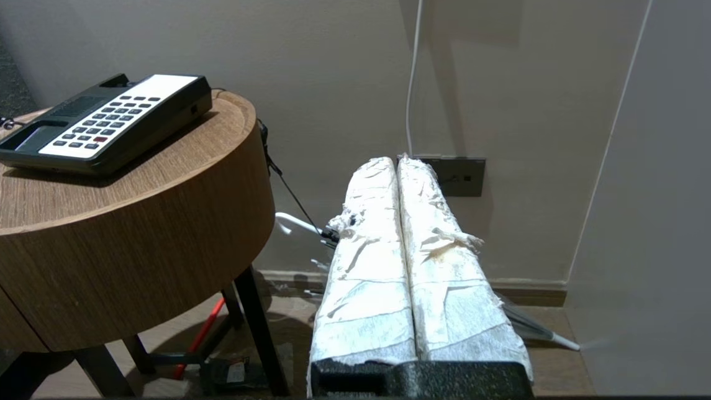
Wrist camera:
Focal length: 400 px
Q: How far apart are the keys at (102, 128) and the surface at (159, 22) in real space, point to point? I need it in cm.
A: 35.4cm
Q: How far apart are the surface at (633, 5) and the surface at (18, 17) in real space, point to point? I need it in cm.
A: 104.6cm
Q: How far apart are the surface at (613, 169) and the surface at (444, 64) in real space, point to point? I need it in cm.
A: 36.1cm
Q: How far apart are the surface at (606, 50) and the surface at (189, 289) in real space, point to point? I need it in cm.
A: 71.4cm
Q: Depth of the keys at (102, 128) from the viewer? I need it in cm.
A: 44.9cm
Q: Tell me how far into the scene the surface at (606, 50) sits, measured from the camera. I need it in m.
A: 0.638m
